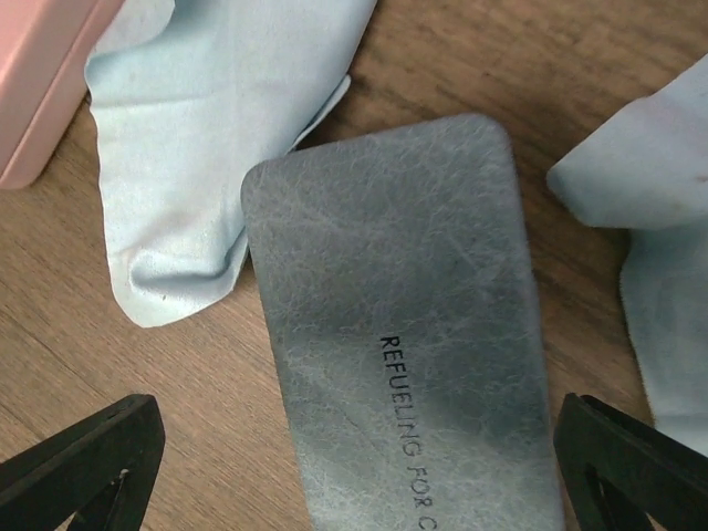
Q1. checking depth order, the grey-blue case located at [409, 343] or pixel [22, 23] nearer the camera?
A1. the grey-blue case located at [409, 343]

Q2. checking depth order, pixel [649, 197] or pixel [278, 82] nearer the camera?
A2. pixel [649, 197]

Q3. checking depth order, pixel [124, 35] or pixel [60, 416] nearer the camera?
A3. pixel [124, 35]

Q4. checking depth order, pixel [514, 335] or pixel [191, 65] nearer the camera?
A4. pixel [514, 335]

